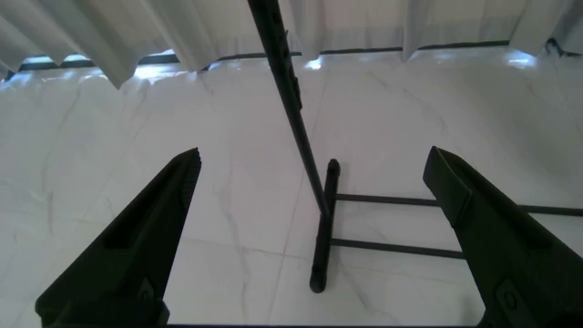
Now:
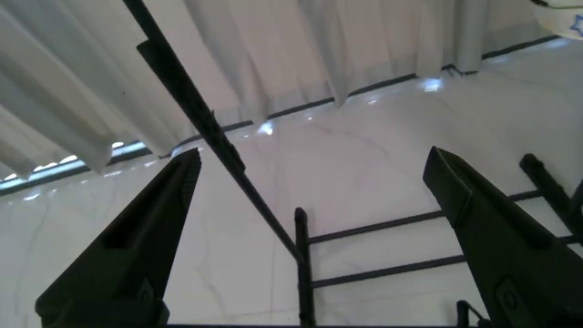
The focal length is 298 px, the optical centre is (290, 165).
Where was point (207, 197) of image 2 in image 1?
[239, 123]
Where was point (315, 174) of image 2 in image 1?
[359, 128]
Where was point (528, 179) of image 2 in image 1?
out of view
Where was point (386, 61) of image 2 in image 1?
[476, 18]
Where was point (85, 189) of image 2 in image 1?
[116, 85]
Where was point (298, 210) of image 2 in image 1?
[332, 161]
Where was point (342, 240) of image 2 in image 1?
[372, 205]
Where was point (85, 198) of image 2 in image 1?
[115, 93]
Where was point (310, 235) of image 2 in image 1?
[339, 191]
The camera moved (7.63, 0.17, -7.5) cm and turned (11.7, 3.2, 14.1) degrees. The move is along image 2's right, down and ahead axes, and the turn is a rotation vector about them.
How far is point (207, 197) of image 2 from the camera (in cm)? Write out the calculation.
Same point in image 1: (239, 123)
Lens distortion: small
Corrected for the turn = (239, 123) rotated by (-11.7, -3.2, -14.1) degrees = (221, 199)
Disparity in x = 221 - 207 = 14 px
Pixels from centre = 221 - 290 = -69 px
Depth = (focal length * move right - pixels from centre * move ahead) / disparity = (298 * 7.63 - (-69) * (-7.5)) / 14 = (2273.74 - 517.5) / 14 = 1756.24 / 14 = 125.4 cm
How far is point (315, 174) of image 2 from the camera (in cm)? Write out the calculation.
Same point in image 1: (359, 128)
Lens distortion: small
Corrected for the turn = (359, 128) rotated by (-11.7, -3.2, -14.1) degrees = (338, 175)
Disparity in x = 338 - 315 = 23 px
Pixels from centre = 338 - 290 = 48 px
Depth = (focal length * move right - pixels from centre * move ahead) / disparity = (298 * 7.63 - 48 * (-7.5)) / 23 = (2273.74 - (-360)) / 23 = 2633.74 / 23 = 114.5 cm
